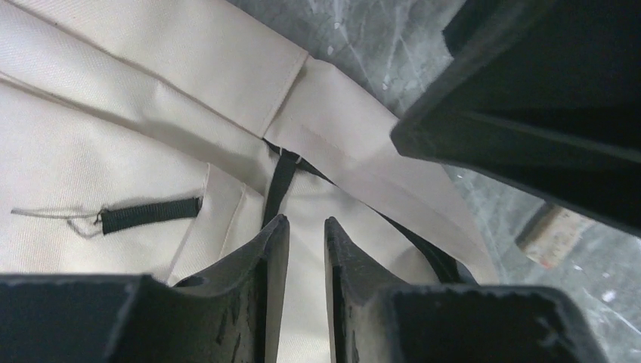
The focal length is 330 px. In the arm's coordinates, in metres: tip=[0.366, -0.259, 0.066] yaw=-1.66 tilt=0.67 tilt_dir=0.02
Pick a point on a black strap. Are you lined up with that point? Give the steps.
Black strap: at (444, 264)
Going straight down, the gripper lands at: (315, 200)
Error right in the image ≈ 0.071 m
Error up in the image ≈ -0.031 m
Image right, in the arm's axes = (cos(yaw), sin(yaw)) = (cos(-1.66), sin(-1.66)) = (-0.089, -0.996)
Image up, in the arm's axes = (-sin(yaw), cos(yaw)) = (0.996, -0.089)
Move = error right × image right + error up × image up = 0.071 × (-0.089, -0.996) + (-0.031) × (0.996, -0.089) = (-0.037, -0.068) m
Goal = tip + move = (0.366, -0.259) + (-0.037, -0.068) = (0.329, -0.327) m
Distance to move = √((-0.037)² + (-0.068)²) = 0.077 m
Lined up (within 0.02 m)? 0.077 ≥ 0.02, so no
